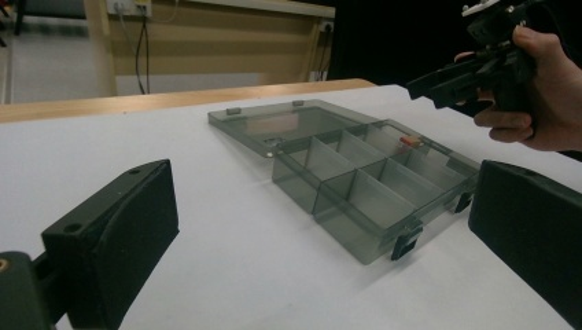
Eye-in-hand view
Q1. How far is the spot at column 69, row 69 from the block at column 409, row 140? No need to be exact. Reply in plain English.
A1. Approximately 2.69 m.

Q2. How far does the block at column 409, row 140 lie from the point of view of this shot? No need to be exact. Reply in plain English.
A2. The camera is 0.36 m from the block at column 409, row 140.

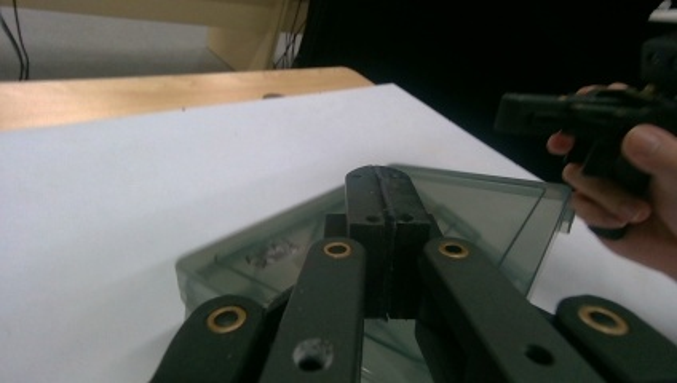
Q3. How far is the spot at column 283, row 169 from the spot at column 479, row 335? No need to be exact. Reply in plain English.
A3. Approximately 0.28 m.

Q4. How far does the spot at column 551, row 126 lie from the point of view of this shot? No need to be exact. Reply in plain English.
A4. The camera is 0.23 m from the spot at column 551, row 126.

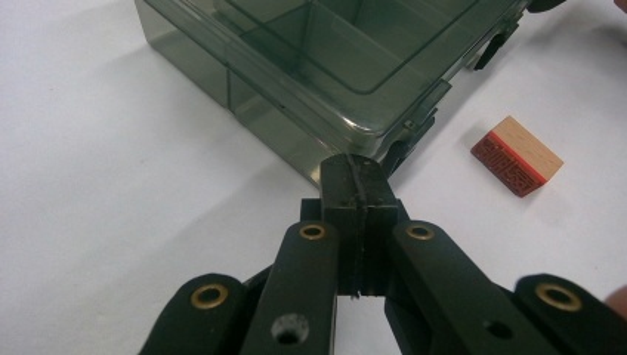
Q5. How far is the stamp at column 515, row 156 from the spot at column 402, row 181? No need to be exact. Reply in plain English.
A5. Approximately 0.06 m.

Q6. How far does the spot at column 402, row 181 lie from the point of view of this shot? No need to be exact. Reply in plain English.
A6. The camera is 0.15 m from the spot at column 402, row 181.

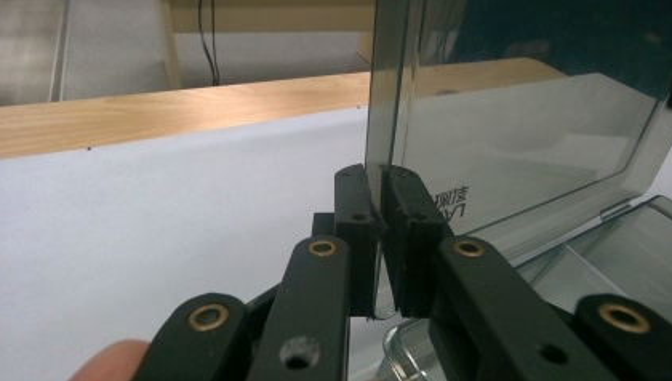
Q7. How far is the spot at column 255, row 204 from the tray at column 623, row 245? No need to be exact. Reply in plain English.
A7. Approximately 0.20 m.

Q8. How far does the tray at column 623, row 245 lie from the point of view of this shot? No need to be exact. Reply in plain English.
A8. The camera is 0.18 m from the tray at column 623, row 245.

